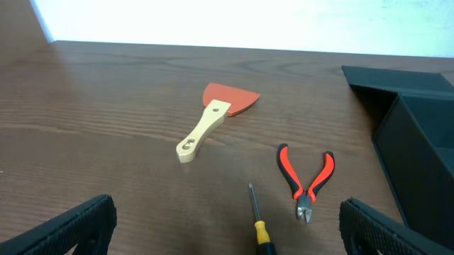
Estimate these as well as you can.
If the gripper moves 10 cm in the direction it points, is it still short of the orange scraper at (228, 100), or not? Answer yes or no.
Yes.
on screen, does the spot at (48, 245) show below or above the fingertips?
Below.
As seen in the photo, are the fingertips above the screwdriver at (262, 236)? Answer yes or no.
Yes.
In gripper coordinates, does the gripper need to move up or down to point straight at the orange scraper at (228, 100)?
down
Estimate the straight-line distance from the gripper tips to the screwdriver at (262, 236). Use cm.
14.7
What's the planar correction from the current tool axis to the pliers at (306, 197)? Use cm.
8.7 right, 10.8 down
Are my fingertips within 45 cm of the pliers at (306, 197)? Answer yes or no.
Yes.
